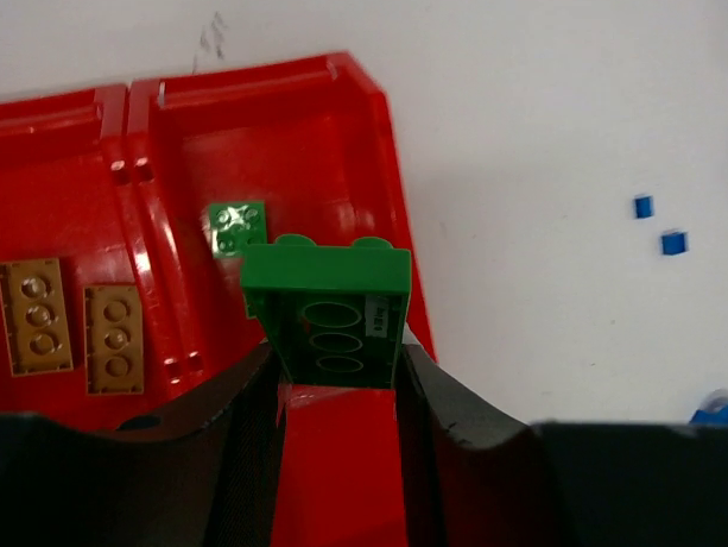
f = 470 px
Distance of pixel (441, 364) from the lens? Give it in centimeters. around 33.6 cm
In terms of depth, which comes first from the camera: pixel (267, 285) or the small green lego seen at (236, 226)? pixel (267, 285)
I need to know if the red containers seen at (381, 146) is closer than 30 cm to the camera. yep
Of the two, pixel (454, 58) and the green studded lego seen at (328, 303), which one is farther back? pixel (454, 58)
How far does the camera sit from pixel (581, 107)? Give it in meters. around 0.339 m
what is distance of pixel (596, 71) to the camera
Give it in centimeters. around 33.9 cm
